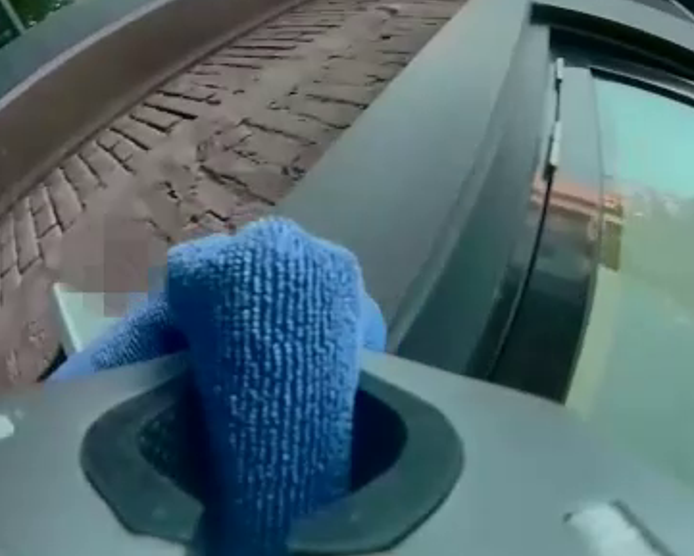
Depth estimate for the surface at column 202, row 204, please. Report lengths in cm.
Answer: 39.3 cm
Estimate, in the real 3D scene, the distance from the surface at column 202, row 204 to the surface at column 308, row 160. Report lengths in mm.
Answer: 179 mm
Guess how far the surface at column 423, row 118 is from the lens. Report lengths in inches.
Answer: 10.0 in
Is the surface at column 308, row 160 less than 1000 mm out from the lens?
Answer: Yes
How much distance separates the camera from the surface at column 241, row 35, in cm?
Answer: 77.6 cm
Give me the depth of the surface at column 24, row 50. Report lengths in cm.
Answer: 127.8 cm
